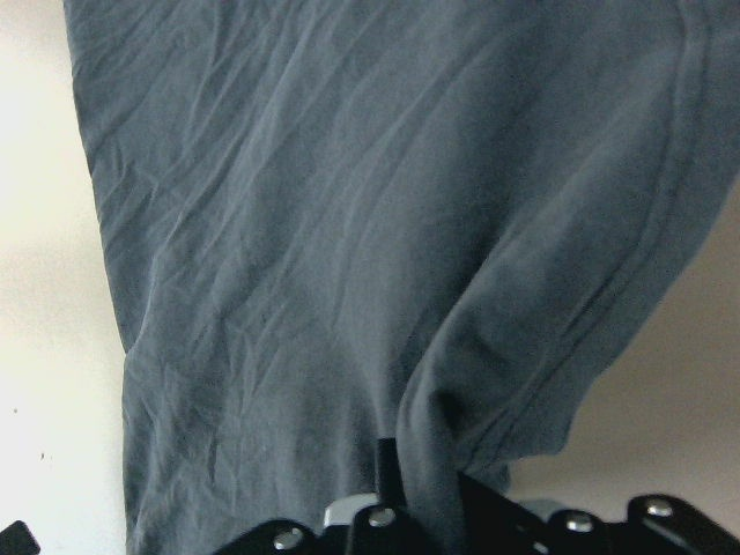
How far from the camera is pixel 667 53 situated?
0.158 meters

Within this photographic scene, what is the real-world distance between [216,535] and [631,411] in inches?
8.17

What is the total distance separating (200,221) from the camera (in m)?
0.290

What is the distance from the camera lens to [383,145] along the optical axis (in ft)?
0.711

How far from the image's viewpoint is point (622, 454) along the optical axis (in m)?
0.172

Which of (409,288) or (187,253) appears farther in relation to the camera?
(187,253)

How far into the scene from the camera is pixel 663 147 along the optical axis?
0.148m

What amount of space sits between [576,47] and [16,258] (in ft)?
1.437

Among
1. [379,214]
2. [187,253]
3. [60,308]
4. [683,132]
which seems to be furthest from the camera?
[60,308]

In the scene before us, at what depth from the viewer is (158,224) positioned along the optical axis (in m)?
0.312

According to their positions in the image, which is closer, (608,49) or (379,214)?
(608,49)

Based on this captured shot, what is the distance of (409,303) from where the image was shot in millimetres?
190

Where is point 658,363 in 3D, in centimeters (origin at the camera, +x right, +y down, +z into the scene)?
(9.1, 2.8, 16.9)

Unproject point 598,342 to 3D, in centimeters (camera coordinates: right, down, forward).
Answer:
(6.7, 2.0, 15.8)

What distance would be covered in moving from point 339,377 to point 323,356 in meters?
0.014

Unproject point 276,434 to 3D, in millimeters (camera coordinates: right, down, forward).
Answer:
(-43, 73, 246)

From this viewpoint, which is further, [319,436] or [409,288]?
[319,436]

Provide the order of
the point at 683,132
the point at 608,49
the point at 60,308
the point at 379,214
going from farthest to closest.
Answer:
1. the point at 60,308
2. the point at 379,214
3. the point at 608,49
4. the point at 683,132

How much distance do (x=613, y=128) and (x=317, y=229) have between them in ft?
0.422

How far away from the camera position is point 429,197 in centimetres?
19.3

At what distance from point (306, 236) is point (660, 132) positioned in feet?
0.486

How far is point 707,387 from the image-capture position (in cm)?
16.2

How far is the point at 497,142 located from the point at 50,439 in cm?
36.4
